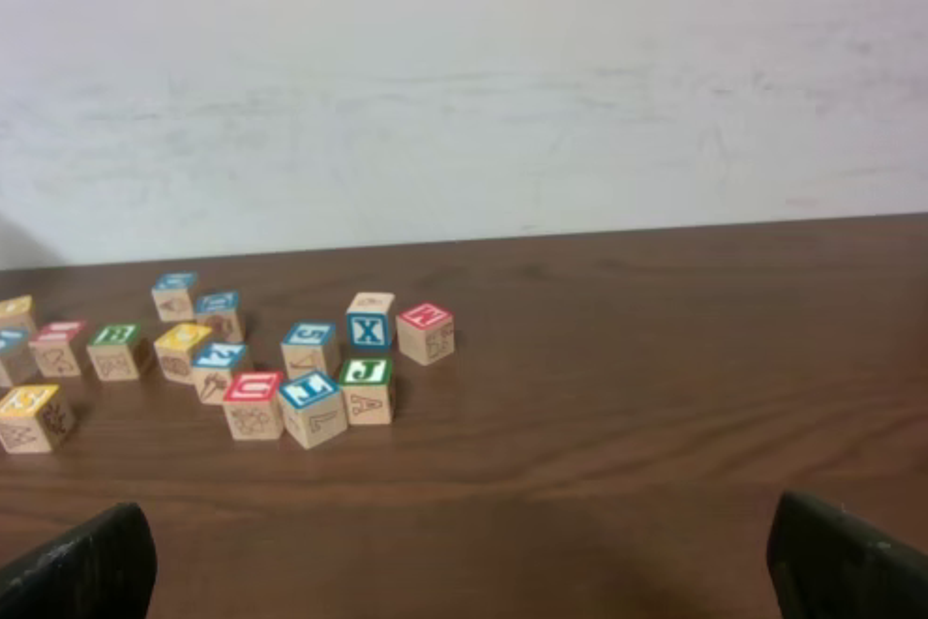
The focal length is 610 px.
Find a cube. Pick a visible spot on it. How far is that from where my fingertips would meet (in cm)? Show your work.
Where the fingertips would meet: pixel (448, 558), depth ≈ 9.5 cm
Cube: pixel (250, 400), depth ≈ 35.9 cm
Forward = object depth - fingertip depth = 35.9 - 9.5 = 26.4 cm
Right of the fingertips ≈ -11.8 cm
Down from the fingertips ≈ 0.4 cm
Total distance = sqrt(forward^2 + right^2 + down^2) = sqrt(26.4^2 + (-11.8)^2 + 0.4^2) = 28.9 cm
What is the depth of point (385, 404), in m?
0.368
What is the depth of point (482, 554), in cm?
29.2
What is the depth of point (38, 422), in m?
0.362
